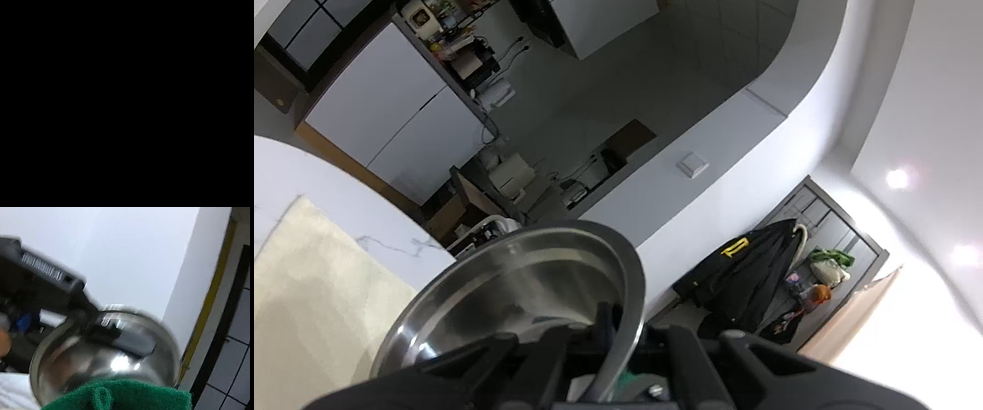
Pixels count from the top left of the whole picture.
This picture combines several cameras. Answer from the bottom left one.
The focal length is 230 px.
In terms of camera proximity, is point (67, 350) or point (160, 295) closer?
point (67, 350)

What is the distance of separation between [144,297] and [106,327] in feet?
1.744

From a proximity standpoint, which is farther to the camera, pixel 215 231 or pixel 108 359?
pixel 215 231

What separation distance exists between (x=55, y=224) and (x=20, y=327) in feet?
2.308

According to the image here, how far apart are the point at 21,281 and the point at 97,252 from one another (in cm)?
70.8

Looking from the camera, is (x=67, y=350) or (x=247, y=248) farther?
(x=247, y=248)

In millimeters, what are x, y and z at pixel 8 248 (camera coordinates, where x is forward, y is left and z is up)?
(153, 85, 49)

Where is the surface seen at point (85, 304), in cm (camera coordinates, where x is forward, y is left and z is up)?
(16.2, 2.8, 0.3)

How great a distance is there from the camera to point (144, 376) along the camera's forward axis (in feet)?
0.546

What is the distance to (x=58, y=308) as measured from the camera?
0.164 m

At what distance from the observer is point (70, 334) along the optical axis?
17.5cm

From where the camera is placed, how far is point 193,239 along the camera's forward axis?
0.661m

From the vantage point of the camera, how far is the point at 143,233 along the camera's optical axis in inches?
28.88

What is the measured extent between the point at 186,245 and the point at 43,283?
0.571 meters

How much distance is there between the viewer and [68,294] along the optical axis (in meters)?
0.152

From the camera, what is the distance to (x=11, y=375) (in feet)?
1.179

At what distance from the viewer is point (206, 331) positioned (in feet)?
7.180
